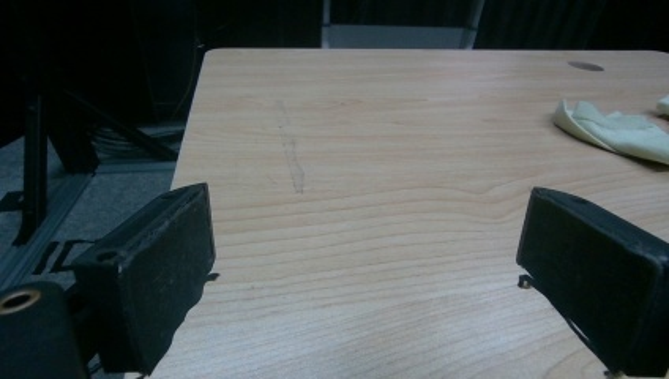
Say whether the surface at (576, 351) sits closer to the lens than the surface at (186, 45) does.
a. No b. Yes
b
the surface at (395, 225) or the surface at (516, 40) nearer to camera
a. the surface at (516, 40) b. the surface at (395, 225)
b
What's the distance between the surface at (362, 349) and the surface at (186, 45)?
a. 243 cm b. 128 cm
b
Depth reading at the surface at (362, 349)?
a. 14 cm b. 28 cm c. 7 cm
a
